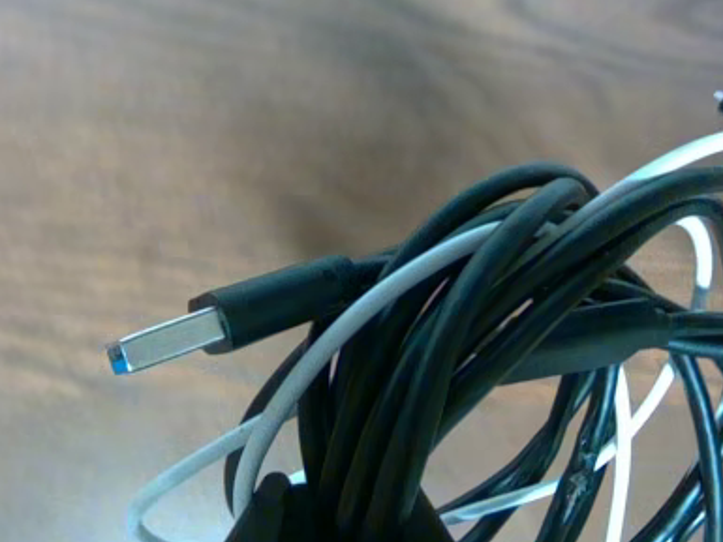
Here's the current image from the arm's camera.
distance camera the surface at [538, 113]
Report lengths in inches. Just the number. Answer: 14.3
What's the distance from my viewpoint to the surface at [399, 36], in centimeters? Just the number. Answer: 36.4
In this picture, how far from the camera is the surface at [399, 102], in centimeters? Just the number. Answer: 35.4
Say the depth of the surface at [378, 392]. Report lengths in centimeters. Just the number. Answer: 8.5
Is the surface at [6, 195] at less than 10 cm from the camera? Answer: no
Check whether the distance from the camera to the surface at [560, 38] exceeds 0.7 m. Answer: no
